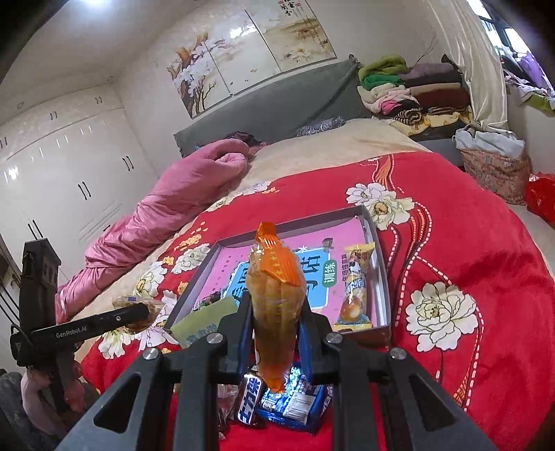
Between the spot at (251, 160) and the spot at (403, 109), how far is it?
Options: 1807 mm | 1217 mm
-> 1217 mm
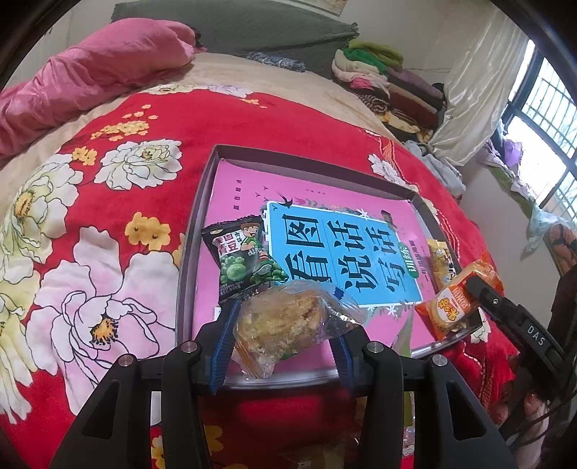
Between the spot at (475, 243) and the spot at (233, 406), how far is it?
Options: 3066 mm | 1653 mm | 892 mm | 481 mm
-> 481 mm
